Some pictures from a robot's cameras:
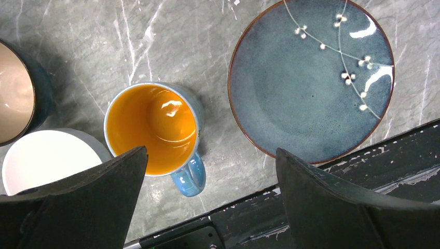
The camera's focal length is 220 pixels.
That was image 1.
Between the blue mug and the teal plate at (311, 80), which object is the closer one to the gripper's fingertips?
the blue mug
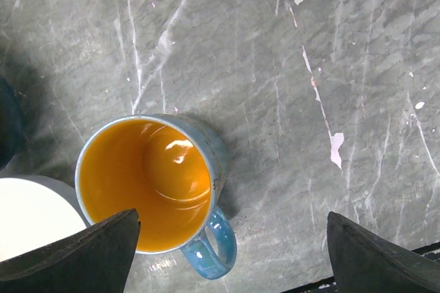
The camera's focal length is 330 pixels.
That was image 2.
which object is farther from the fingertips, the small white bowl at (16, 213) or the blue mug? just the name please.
the small white bowl
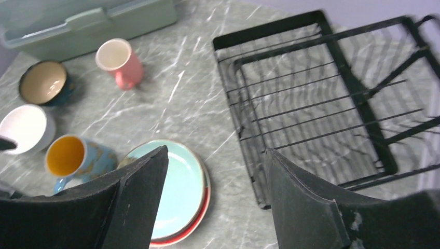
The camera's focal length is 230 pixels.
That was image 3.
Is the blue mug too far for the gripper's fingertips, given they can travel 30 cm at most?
yes
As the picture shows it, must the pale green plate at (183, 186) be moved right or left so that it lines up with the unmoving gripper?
right
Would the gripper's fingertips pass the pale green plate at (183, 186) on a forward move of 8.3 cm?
no
